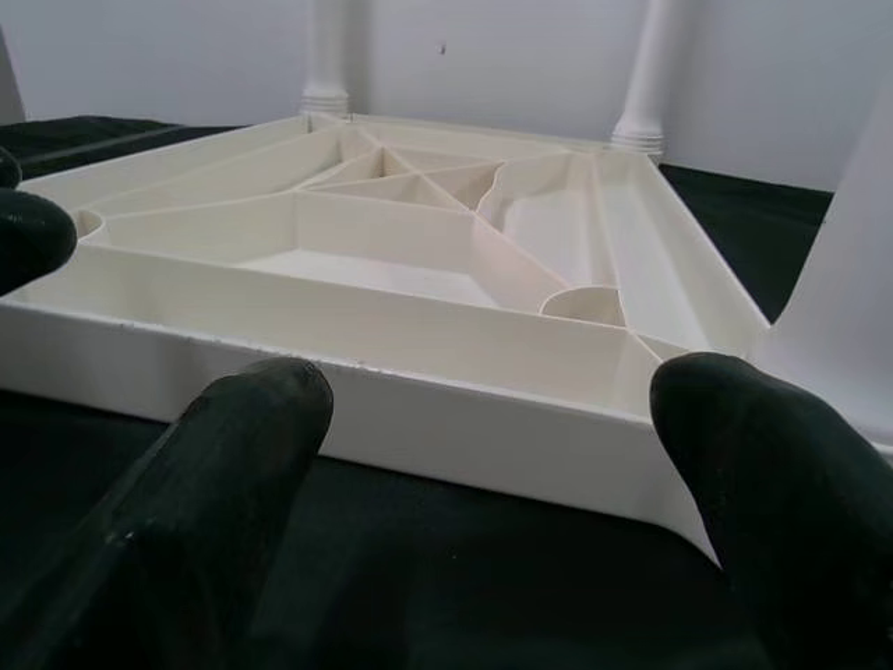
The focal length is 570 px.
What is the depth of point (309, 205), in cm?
30.4
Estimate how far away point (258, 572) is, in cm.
7.2
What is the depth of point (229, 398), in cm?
7.4
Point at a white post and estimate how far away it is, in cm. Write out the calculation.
Location: (324, 87)
Edge pixels: (307, 57), (342, 57)
Span in the image = 342 - 307 = 35 px
Real span: about 3.5 cm
Depth = focal length * real span / span in the image = 570 * 3.5 / 35 = 57.0 cm
